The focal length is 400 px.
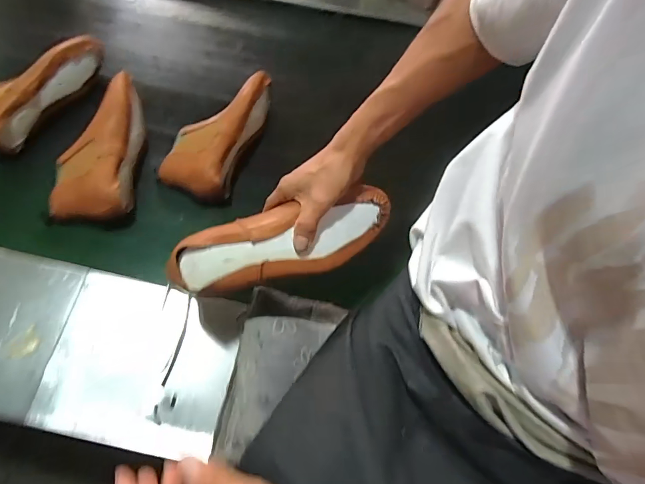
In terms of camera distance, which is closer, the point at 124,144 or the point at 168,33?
the point at 124,144

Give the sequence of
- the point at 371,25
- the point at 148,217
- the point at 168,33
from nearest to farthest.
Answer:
the point at 148,217, the point at 168,33, the point at 371,25

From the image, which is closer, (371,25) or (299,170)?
(299,170)

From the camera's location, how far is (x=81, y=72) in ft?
2.414

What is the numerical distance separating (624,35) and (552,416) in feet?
0.883

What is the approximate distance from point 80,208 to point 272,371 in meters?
0.412

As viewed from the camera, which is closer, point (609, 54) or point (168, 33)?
point (609, 54)

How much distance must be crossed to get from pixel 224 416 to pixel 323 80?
28.94 inches

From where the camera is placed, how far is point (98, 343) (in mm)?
551

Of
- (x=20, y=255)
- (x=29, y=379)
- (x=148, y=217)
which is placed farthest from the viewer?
(x=148, y=217)

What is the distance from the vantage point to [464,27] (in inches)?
16.02

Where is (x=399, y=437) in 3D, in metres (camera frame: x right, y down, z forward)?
(0.071, 0.190, 0.405)

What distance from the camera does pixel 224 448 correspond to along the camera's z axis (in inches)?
18.78

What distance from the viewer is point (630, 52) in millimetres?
202

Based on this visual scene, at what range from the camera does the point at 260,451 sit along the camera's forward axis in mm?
432

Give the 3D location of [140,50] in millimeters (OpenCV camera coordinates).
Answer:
(-401, -420, 815)

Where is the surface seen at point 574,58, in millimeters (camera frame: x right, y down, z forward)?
(126, -94, 223)

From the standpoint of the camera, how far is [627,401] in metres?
0.248

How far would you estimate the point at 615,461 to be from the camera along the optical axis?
0.277 meters

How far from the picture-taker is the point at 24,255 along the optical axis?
58.3 centimetres

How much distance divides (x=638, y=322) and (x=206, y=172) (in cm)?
58.6

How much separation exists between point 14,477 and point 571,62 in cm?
152.8

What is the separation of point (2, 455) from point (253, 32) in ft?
4.415
